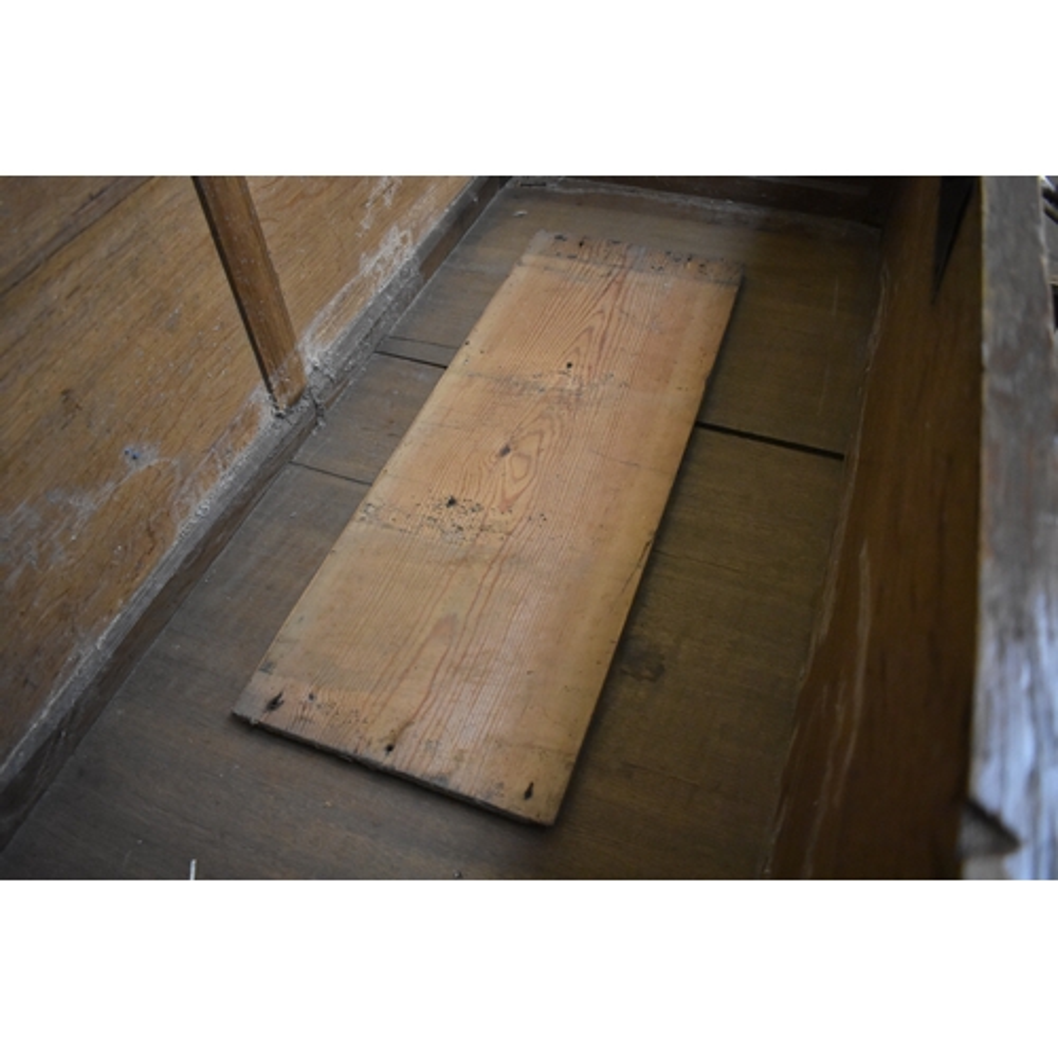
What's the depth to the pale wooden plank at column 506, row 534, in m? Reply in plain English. The distance from the camera to the pale wooden plank at column 506, row 534 is 1.523 m.
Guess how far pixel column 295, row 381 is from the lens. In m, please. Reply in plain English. In camera coordinates, pixel column 295, row 381 has a depth of 1.619 m.
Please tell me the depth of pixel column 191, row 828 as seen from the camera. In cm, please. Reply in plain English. Pixel column 191, row 828 sits 133.9 cm from the camera.
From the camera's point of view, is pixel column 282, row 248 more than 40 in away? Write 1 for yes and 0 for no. 1
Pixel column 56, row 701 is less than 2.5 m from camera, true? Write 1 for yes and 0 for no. 1
